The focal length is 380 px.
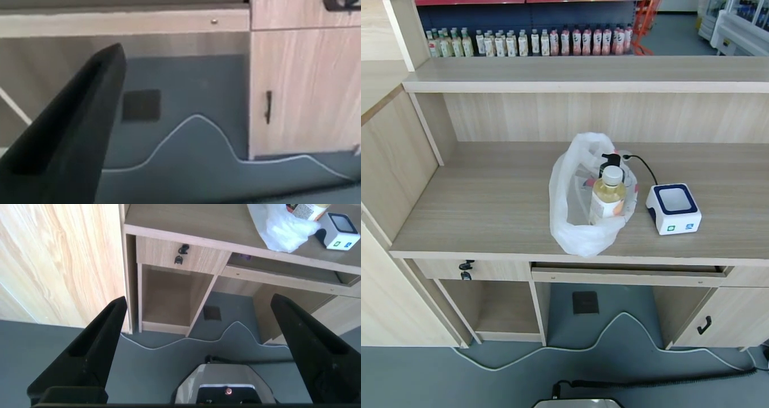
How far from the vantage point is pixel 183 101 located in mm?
1203

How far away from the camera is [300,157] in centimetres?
105.7

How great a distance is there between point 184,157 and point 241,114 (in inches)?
8.35

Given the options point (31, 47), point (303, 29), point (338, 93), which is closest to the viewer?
point (303, 29)

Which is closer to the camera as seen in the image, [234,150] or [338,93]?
[338,93]

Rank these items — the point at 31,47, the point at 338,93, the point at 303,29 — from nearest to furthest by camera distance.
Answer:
the point at 303,29
the point at 338,93
the point at 31,47

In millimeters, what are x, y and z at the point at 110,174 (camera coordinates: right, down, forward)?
(-190, 199, 1128)

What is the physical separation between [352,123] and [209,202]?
1.400ft

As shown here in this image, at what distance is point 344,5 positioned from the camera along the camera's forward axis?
1.766 feet

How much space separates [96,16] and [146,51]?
0.689m

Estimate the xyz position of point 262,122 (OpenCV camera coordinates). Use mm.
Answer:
(190, 47, 870)

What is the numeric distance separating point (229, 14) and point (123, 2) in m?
0.170

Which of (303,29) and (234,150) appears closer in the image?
(303,29)

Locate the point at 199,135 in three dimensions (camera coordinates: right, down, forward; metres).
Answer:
(0.058, 0.097, 1.135)

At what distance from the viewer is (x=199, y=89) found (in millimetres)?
1215

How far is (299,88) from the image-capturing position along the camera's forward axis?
0.743 meters

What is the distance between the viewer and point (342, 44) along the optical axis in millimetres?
626

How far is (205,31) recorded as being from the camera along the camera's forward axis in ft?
2.025

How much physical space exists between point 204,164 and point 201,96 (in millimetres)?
222

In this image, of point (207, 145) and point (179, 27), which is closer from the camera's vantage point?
point (179, 27)

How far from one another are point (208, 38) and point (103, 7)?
0.643m

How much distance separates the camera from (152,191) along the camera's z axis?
1.075 m

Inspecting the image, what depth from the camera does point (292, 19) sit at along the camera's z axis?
0.583 metres
